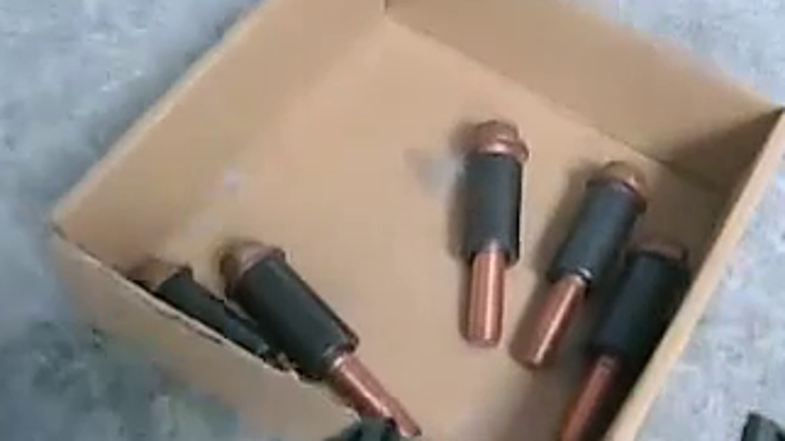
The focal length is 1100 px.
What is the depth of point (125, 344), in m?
0.32
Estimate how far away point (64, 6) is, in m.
0.39
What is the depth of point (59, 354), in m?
0.31
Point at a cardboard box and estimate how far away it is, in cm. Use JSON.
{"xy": [303, 137], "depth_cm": 37.0}
